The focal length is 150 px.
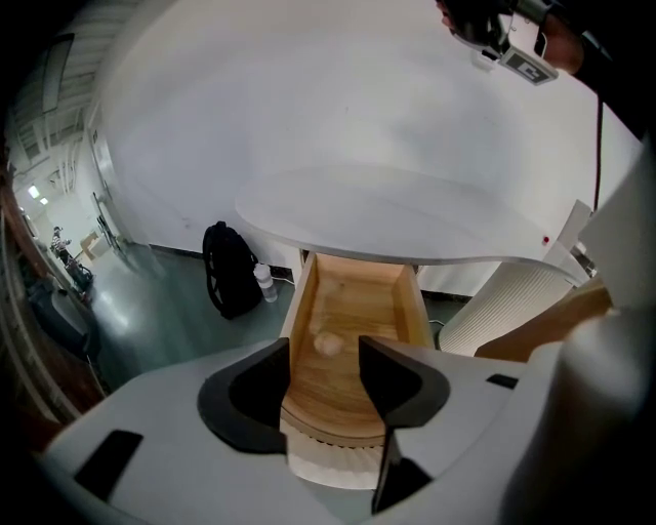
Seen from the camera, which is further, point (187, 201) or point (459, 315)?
point (187, 201)

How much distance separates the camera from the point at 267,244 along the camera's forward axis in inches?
37.66

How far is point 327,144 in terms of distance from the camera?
0.529 m

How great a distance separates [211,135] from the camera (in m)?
0.544

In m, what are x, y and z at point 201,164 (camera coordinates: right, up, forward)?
(-0.695, 0.564, 0.655)

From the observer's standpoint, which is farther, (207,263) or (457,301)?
(457,301)

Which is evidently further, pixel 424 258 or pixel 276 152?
pixel 276 152

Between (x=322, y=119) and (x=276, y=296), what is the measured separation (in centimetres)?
101.2

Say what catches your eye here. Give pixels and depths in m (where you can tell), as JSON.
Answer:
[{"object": "white table", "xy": [390, 220]}, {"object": "black backpack", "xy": [232, 269], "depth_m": 0.828}, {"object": "bottle", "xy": [265, 283], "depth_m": 0.886}, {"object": "white ribbed pedestal", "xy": [502, 307]}, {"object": "wooden drawer", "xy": [353, 307]}]

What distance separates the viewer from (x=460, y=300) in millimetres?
988

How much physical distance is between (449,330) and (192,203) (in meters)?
1.879

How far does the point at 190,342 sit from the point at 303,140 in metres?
1.395

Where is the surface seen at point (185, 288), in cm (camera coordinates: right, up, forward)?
(-121.4, -22.6, 108.1)

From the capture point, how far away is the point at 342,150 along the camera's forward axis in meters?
0.536

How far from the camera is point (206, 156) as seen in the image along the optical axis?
62.2 centimetres

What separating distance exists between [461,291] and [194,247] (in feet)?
7.492

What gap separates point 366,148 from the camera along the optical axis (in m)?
0.511

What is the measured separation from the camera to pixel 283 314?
0.966 m
